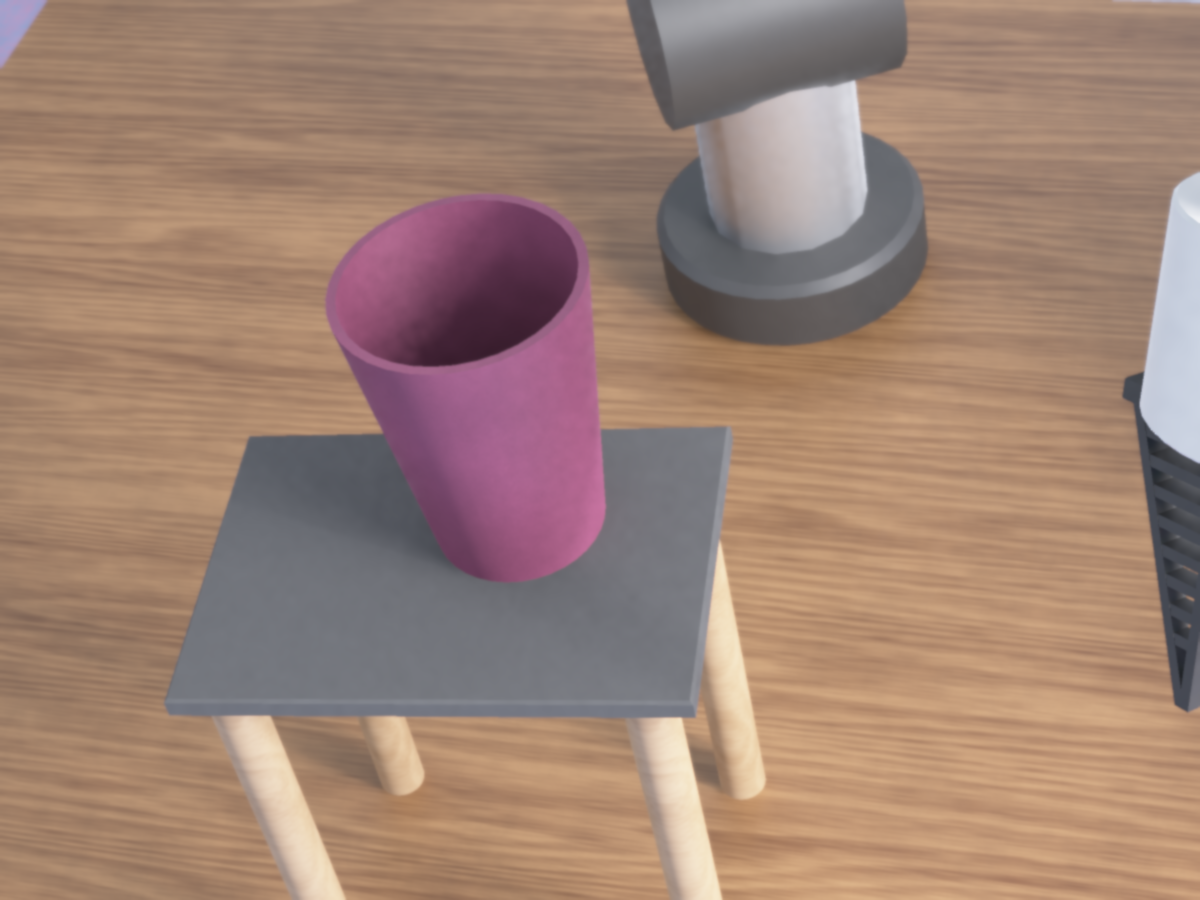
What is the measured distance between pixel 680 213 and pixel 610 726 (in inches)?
10.19

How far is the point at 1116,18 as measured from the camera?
1193 millimetres

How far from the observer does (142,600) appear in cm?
102.7

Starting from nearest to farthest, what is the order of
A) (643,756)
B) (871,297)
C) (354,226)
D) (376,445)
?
(643,756) < (376,445) < (871,297) < (354,226)

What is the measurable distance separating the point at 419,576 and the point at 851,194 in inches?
14.24

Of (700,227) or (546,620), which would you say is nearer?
(546,620)

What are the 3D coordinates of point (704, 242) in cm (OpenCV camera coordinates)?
(4.5, -9.0, 107.4)

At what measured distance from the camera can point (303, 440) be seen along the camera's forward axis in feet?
2.693

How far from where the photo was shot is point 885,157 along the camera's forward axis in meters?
1.094

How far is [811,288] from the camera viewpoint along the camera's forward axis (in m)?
1.045

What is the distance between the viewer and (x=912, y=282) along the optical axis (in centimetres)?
107.5

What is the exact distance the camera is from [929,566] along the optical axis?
3.183 feet

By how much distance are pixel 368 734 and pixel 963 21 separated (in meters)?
0.508

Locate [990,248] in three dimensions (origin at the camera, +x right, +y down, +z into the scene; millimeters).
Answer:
(172, -89, 1093)

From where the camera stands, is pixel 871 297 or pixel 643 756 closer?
pixel 643 756

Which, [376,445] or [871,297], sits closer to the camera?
[376,445]

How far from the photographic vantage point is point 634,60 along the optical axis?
1.233 metres

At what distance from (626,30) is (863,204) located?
9.11 inches

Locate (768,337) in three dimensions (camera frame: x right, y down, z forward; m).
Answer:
(0.072, -0.048, 1.064)

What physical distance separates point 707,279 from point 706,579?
12.99 inches

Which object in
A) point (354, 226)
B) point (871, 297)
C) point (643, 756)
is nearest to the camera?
point (643, 756)

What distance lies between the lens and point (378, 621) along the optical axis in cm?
75.9

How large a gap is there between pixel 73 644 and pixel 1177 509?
1.793ft
